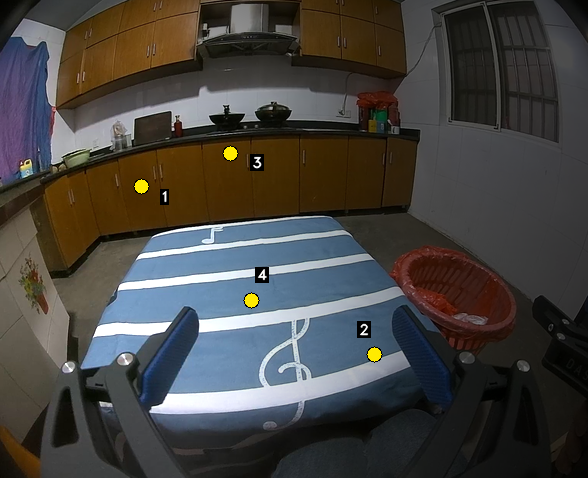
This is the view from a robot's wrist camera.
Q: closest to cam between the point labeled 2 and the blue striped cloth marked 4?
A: the point labeled 2
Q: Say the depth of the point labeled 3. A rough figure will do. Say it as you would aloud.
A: one hundred sixty-seven centimetres
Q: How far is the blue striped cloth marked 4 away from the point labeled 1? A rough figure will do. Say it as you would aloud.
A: one hundred seventy-six centimetres
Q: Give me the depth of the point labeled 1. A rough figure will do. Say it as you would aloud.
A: one hundred fifty-nine centimetres
